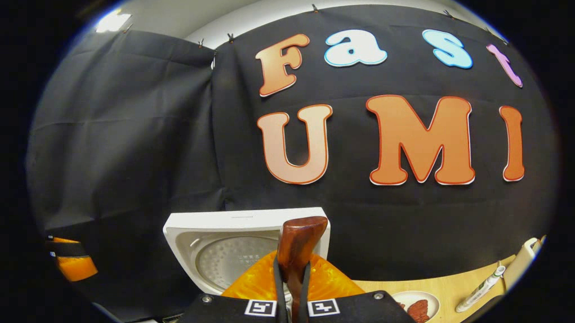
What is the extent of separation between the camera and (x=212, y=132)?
86.5 cm

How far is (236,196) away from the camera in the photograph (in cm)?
82.2

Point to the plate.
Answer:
(432, 305)

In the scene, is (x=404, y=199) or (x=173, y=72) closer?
(x=404, y=199)

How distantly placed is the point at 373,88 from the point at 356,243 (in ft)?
2.028

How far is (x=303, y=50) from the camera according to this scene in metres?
0.649

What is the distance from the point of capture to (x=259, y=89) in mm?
773

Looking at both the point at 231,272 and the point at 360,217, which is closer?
the point at 231,272

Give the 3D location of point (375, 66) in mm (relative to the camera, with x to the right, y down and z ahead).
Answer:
(304, -388, 500)

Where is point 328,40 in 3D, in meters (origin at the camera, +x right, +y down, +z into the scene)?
(0.164, -0.585, 0.586)

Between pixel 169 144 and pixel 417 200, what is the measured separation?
96.5 cm

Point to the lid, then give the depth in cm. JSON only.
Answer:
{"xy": [221, 245], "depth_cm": 21.7}

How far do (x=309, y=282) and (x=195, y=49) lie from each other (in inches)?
51.49

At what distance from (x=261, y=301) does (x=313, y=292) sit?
31 mm

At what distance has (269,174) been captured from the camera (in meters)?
0.763

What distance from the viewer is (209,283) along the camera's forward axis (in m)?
0.227

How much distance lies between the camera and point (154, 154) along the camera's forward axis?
589 mm

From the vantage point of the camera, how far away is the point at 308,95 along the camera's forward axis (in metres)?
0.650

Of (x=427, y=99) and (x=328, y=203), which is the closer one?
(x=427, y=99)
